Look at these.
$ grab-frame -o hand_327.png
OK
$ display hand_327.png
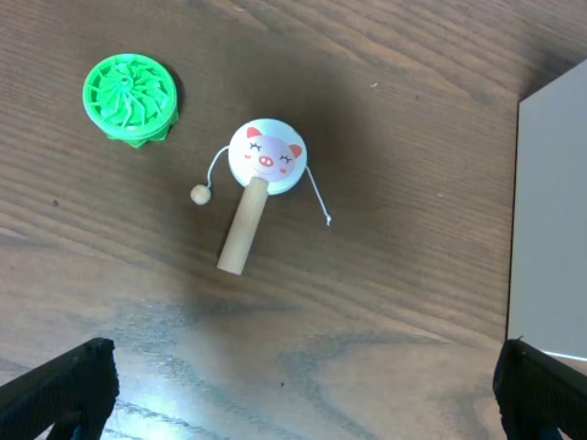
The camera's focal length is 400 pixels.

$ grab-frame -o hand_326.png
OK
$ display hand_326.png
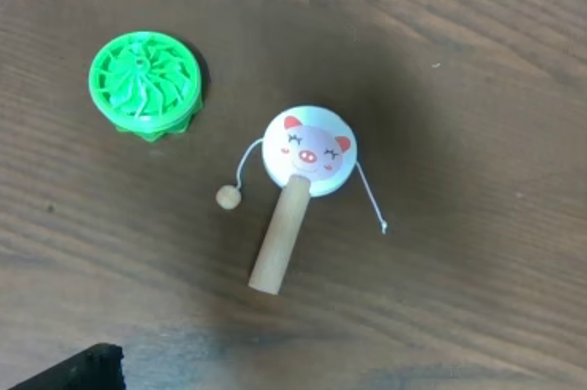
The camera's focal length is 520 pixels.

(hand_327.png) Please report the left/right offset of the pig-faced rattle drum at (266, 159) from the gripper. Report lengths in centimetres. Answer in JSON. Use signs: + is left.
{"left_cm": 2.0}
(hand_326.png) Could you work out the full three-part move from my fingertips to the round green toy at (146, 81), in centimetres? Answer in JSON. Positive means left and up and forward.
{"left_cm": 10.4, "up_cm": 1.1, "forward_cm": 17.3}
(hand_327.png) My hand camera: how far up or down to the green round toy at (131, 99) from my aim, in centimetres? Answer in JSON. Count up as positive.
{"up_cm": 3.5}
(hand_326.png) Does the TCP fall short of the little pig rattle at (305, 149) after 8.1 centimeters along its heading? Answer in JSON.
{"result": true}
